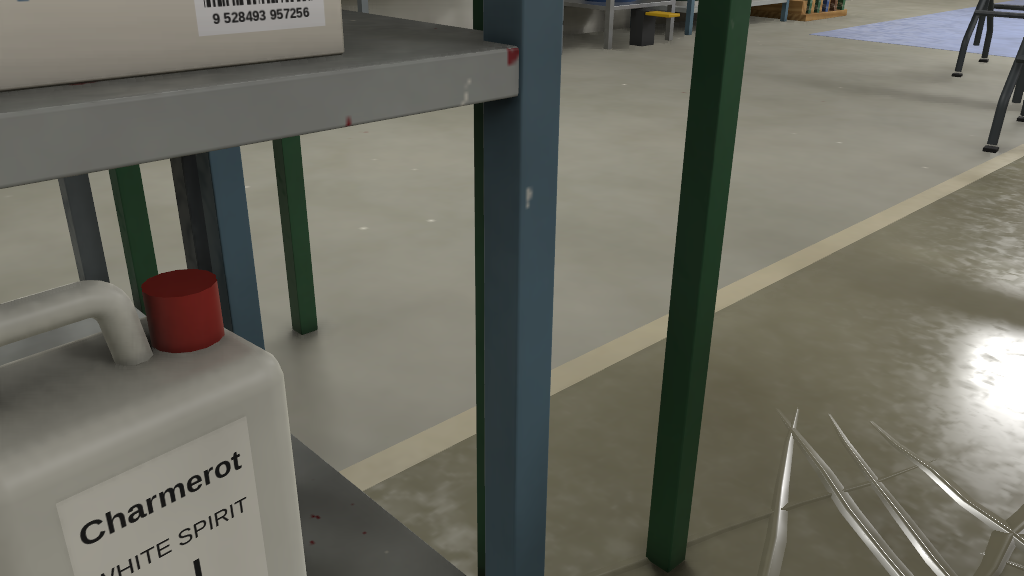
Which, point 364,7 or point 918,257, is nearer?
point 918,257

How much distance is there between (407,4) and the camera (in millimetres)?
3822

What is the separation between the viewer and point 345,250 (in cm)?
165.8

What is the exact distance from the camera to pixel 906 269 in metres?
1.597

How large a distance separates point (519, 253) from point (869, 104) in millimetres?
2891

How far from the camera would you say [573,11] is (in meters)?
4.562

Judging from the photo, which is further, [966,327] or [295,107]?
[966,327]

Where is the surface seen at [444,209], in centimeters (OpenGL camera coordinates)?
(-15.1, 17.6, -189.1)

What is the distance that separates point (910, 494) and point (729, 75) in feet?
1.938

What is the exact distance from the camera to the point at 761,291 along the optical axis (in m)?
1.497

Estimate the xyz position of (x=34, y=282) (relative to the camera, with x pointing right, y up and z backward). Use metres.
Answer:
(-0.849, 0.010, -1.502)

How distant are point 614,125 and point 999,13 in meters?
1.914

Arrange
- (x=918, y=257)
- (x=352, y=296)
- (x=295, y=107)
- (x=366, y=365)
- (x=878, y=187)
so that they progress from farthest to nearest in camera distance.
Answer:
(x=878, y=187)
(x=918, y=257)
(x=352, y=296)
(x=366, y=365)
(x=295, y=107)

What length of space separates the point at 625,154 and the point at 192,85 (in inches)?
82.10

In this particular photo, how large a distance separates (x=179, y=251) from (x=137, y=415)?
127.5 cm

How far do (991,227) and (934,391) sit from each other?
814 millimetres

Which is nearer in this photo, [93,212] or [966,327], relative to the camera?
[93,212]

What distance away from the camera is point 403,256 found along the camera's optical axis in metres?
1.632

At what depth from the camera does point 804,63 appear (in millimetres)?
3797

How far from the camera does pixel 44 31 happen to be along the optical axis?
1.002 ft

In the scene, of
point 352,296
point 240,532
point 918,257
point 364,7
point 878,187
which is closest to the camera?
point 240,532

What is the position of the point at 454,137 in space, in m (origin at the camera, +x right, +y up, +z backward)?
(-0.170, 0.444, -2.493)

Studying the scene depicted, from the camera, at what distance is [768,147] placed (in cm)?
242.3
